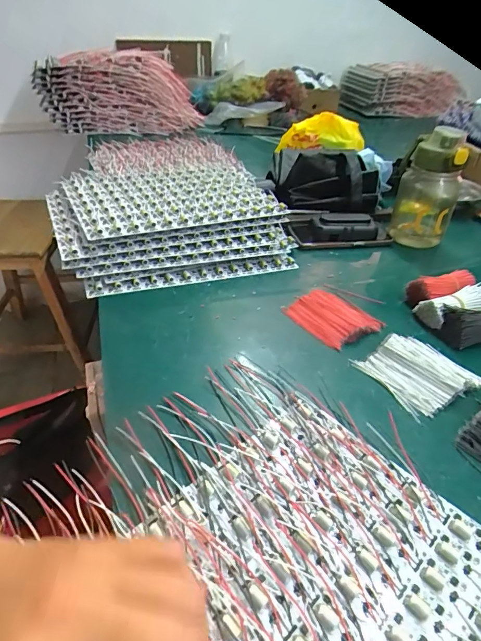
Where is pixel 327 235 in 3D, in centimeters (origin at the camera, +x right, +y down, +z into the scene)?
(13.5, -13.3, 62.5)

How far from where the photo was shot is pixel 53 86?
1.01 metres

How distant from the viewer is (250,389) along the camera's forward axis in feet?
1.24

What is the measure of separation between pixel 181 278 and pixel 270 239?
0.466ft

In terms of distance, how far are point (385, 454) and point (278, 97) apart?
107.6 centimetres

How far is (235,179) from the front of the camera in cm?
66.9

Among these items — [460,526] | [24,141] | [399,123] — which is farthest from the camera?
[399,123]

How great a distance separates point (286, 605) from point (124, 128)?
1.14 m

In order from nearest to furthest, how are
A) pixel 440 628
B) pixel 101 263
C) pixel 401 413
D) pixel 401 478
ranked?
1. pixel 440 628
2. pixel 401 478
3. pixel 401 413
4. pixel 101 263

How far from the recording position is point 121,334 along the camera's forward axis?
0.43 metres

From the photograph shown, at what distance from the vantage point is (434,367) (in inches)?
15.62

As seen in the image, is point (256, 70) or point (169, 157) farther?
point (256, 70)

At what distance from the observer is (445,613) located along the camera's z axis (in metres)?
0.24

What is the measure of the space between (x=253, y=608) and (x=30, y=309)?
5.106ft

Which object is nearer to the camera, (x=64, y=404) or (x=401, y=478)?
(x=401, y=478)

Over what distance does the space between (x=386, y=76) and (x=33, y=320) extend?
1472 millimetres

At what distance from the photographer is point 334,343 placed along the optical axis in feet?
1.44

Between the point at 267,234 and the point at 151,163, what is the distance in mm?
422

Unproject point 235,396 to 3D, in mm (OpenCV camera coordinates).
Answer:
(-5, 70, 372)

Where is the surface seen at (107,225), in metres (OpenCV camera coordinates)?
(-0.173, -0.125, 0.522)

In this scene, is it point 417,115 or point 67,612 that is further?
point 417,115

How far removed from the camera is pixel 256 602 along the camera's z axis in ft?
0.78

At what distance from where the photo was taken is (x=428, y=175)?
1.914ft
